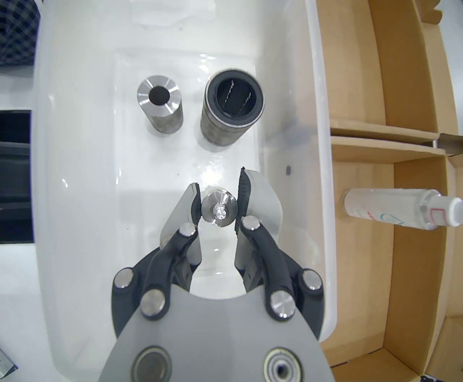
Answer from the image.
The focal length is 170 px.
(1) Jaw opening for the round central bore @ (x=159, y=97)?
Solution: Around 19 mm.
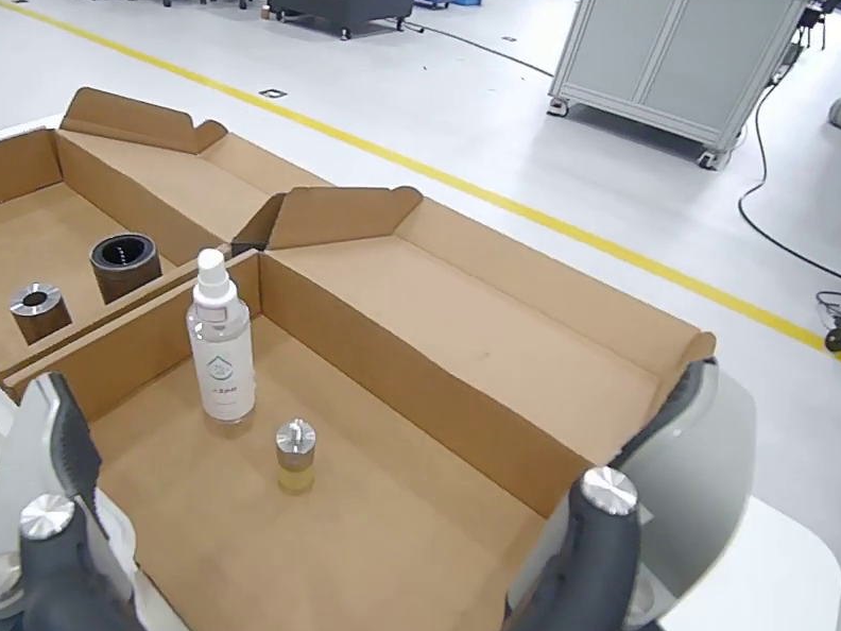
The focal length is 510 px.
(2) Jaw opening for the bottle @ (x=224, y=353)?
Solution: Around 38 mm.
